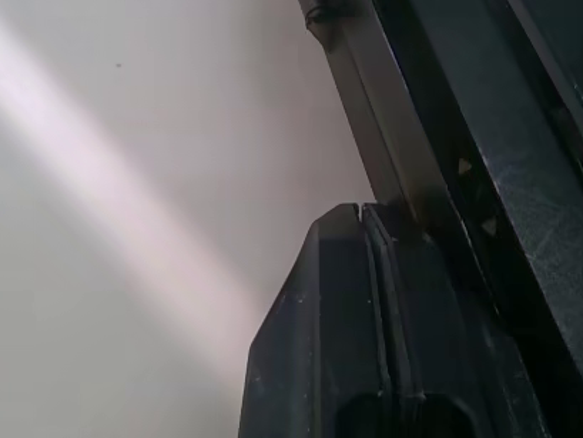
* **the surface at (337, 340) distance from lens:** 62 mm.
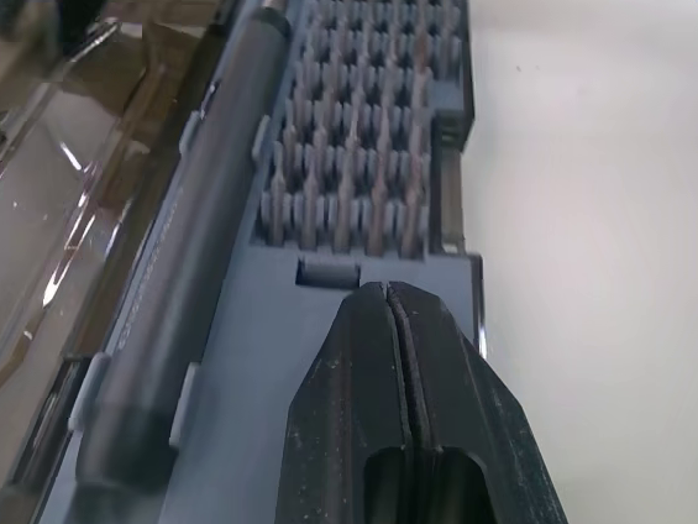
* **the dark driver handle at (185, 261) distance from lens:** 98 mm.
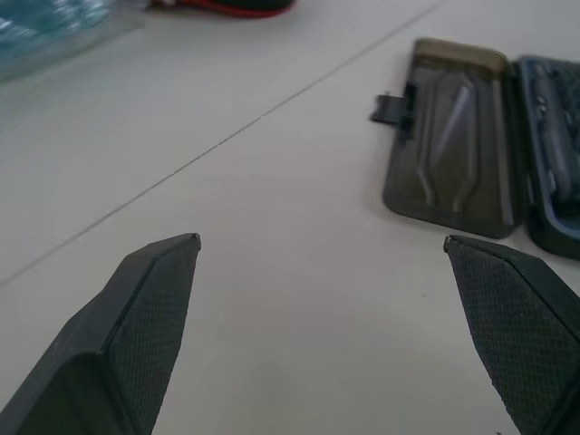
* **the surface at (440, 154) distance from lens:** 234 mm.
